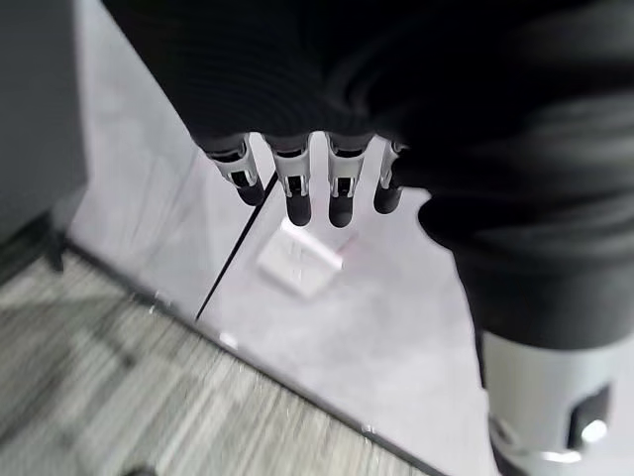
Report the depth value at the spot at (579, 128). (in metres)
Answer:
0.05 metres
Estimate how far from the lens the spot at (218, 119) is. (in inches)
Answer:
3 inches
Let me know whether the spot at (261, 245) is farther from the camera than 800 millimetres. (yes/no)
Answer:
No
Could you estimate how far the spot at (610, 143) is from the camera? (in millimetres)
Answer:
51 millimetres
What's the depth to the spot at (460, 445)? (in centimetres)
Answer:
67 centimetres
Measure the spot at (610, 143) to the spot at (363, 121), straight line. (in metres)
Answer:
0.04 metres
